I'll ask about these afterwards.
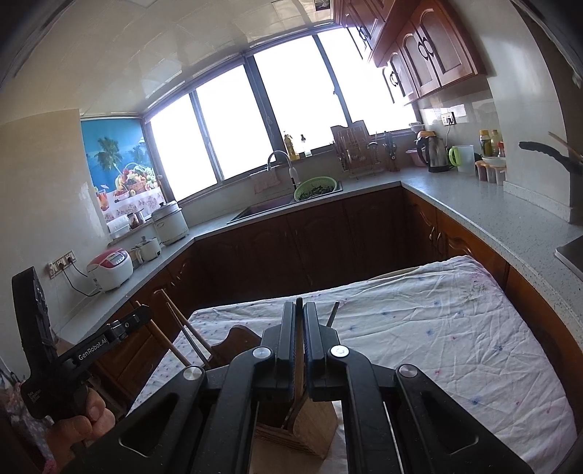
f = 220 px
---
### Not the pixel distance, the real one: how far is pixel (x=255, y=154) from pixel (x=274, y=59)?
39 inches

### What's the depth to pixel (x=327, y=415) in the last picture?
8 inches

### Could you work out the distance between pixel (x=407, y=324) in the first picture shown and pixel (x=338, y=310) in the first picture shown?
6 inches

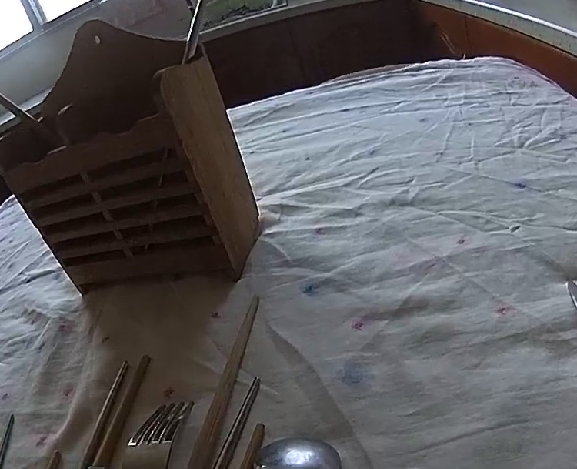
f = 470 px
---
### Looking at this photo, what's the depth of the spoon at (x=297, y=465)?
7 inches

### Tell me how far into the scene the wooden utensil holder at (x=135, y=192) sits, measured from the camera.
11 inches

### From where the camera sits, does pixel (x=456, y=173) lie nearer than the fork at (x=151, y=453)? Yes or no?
no

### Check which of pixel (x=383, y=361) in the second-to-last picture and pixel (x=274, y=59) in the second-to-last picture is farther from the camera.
pixel (x=274, y=59) in the second-to-last picture

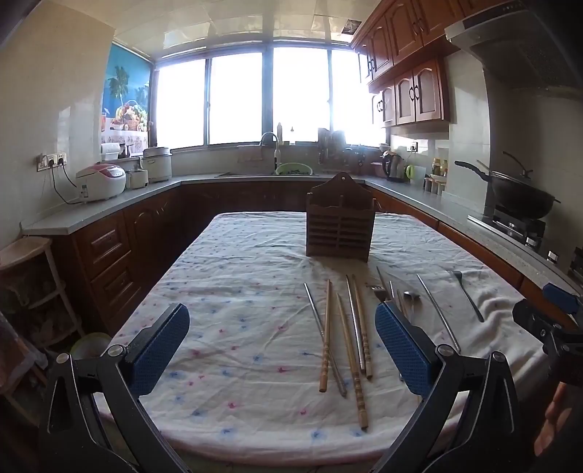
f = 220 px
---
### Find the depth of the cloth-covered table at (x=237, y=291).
15 inches

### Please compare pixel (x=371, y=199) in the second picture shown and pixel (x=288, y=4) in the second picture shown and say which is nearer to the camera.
pixel (x=371, y=199) in the second picture shown

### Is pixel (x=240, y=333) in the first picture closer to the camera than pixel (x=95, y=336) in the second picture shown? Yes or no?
yes

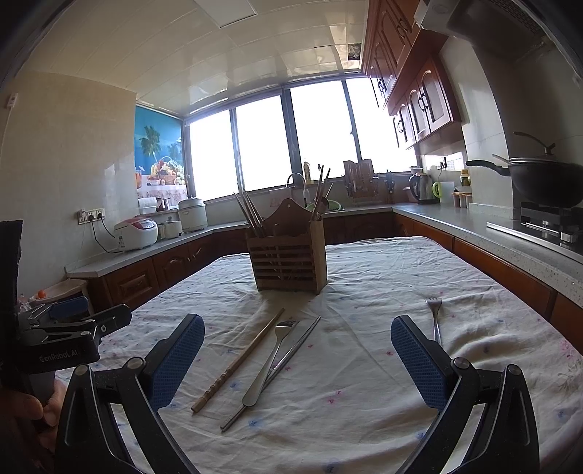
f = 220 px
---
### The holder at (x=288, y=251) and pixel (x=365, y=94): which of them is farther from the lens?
pixel (x=365, y=94)

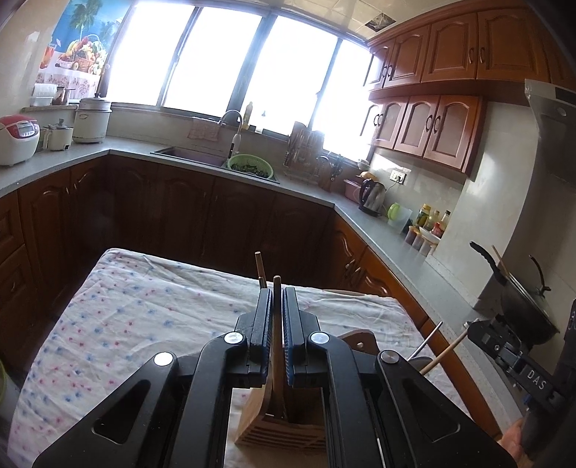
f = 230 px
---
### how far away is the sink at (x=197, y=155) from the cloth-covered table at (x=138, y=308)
57 inches

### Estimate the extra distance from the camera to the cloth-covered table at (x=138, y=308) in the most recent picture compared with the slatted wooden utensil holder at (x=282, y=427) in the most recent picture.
7 inches

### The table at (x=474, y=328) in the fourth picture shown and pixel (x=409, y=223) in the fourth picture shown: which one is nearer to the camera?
the table at (x=474, y=328) in the fourth picture shown

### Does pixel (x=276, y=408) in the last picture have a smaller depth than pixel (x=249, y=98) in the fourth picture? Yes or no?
yes

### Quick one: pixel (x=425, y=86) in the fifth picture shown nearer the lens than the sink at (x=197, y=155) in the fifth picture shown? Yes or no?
yes

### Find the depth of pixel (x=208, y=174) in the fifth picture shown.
46 inches

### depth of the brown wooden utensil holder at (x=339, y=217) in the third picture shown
18 inches

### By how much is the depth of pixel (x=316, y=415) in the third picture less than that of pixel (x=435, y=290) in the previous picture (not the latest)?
7 inches

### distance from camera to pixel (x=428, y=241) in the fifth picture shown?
39 inches

